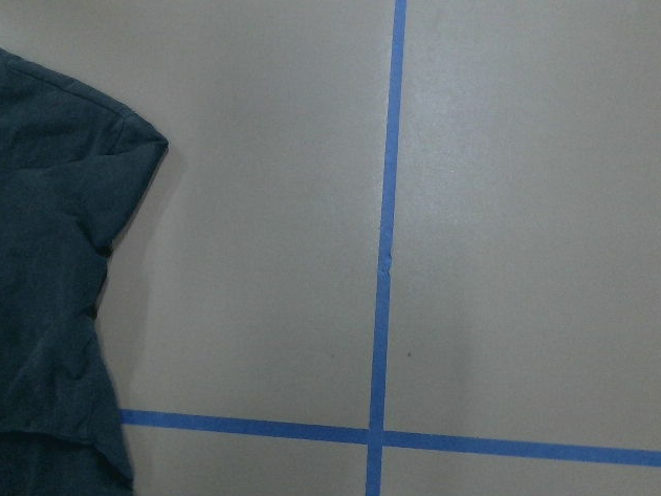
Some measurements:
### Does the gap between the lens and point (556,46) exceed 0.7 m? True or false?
false

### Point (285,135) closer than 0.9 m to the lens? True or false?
true

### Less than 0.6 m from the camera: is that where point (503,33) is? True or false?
true

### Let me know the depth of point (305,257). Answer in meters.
0.369 m, roughly.

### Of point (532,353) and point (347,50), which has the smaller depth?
Point (532,353) is the nearer one.

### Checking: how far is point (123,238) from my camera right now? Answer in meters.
It's 0.383 m away.

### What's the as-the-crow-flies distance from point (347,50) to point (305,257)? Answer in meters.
Just about 0.188 m.

